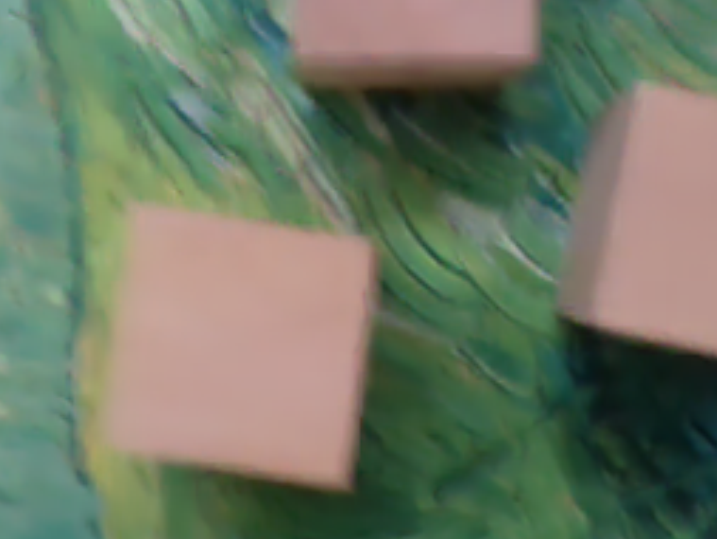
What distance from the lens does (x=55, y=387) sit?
0.362 m

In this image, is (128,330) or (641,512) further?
(641,512)

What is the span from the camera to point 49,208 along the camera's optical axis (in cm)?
36.0

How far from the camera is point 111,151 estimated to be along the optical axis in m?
0.360

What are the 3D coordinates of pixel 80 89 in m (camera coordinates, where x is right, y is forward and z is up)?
(-0.079, 0.359, 0.051)

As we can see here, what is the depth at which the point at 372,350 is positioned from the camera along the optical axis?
36.3 cm

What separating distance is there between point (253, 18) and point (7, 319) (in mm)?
110

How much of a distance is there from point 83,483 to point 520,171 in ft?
0.498

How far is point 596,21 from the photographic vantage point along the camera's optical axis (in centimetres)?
36.1

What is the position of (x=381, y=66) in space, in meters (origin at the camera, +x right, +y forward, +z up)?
(0.006, 0.314, 0.050)

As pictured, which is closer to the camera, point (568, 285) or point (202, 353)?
point (202, 353)

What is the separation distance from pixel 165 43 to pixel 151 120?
0.022 metres

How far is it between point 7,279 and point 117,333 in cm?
7.2

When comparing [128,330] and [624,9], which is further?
[624,9]

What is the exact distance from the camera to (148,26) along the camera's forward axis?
358 millimetres

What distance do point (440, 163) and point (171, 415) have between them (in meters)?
0.110

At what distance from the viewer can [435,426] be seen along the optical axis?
364mm

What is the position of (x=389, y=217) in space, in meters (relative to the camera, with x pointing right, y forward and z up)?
(0.009, 0.362, 0.015)

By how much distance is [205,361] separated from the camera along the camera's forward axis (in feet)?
0.998

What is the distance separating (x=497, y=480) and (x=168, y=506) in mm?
93

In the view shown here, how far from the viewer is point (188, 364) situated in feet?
0.998
